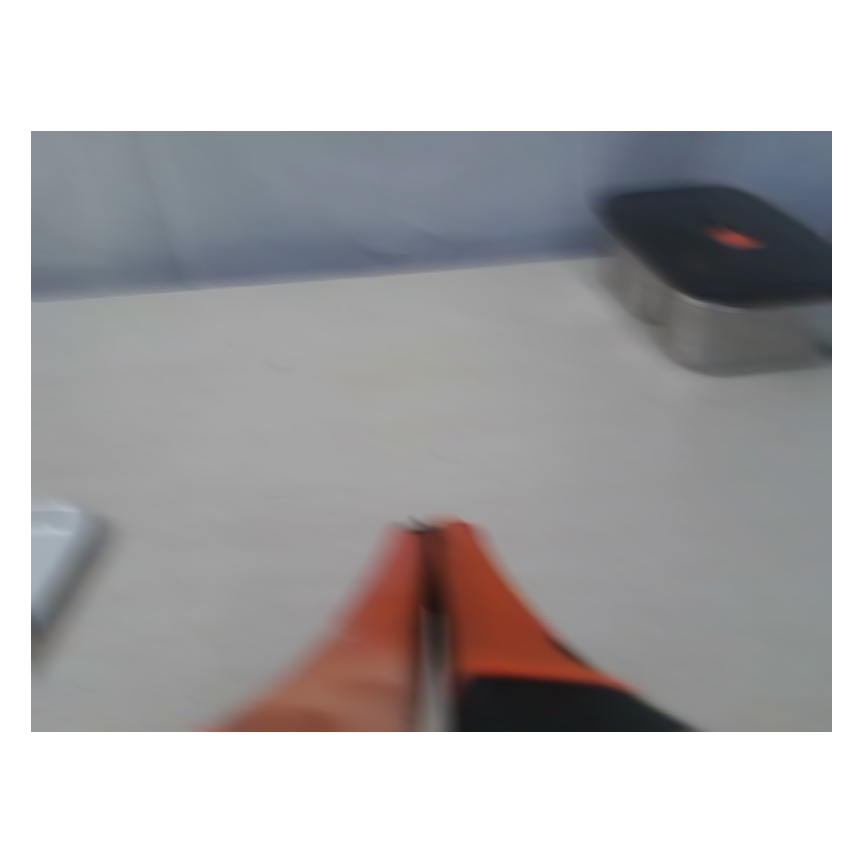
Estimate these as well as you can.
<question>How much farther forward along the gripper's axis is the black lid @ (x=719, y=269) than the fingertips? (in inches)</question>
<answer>14.7in</answer>
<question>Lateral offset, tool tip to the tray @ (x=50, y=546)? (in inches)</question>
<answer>8.7in to the left</answer>
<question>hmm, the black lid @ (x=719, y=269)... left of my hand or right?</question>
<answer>right</answer>
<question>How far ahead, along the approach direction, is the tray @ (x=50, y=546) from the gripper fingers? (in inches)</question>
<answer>8.4in</answer>
